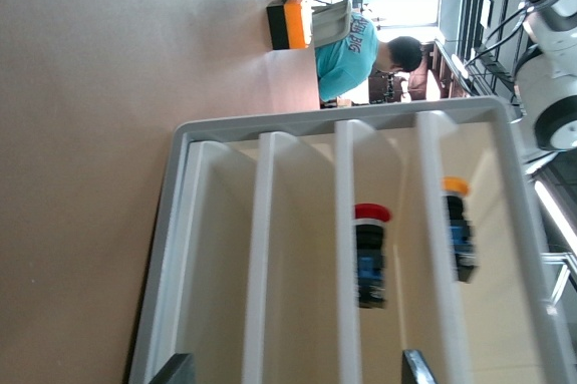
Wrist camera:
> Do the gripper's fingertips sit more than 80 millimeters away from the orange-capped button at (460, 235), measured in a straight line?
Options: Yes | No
Yes
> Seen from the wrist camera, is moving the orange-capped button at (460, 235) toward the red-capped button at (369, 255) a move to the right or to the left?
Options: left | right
left
